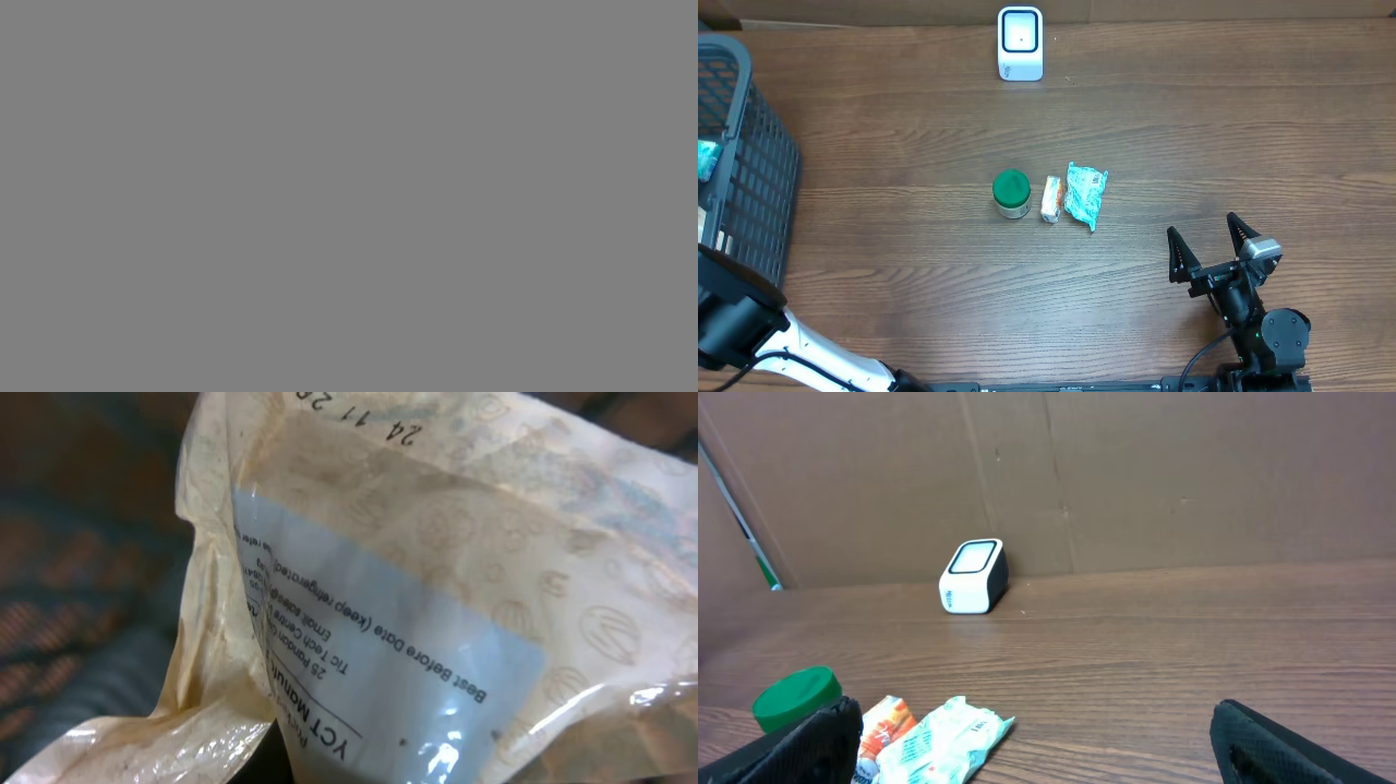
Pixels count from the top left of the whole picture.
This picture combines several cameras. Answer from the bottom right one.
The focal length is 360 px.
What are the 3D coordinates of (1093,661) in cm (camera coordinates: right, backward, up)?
(5.8, -41.4, -8.8)

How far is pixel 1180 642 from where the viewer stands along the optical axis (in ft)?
1.369

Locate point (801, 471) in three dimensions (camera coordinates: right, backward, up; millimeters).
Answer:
(-530, -768, 253)

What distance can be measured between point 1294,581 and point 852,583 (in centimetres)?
91.5

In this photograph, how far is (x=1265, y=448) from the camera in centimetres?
49.3

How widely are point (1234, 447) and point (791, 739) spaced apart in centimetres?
58.8

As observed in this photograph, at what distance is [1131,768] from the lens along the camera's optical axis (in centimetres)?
28.2

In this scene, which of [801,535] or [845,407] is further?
[801,535]

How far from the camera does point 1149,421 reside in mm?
521

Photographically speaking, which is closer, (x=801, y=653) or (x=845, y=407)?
(x=801, y=653)

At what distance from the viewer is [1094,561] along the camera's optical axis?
647 millimetres

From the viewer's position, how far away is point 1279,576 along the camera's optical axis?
513 mm

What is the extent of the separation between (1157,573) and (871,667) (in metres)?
0.466

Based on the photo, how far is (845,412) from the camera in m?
0.667

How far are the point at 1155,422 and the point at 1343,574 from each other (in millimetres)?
340

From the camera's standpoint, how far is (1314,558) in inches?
21.07

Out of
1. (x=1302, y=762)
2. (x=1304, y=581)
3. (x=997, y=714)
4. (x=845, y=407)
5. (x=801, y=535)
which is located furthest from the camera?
(x=801, y=535)
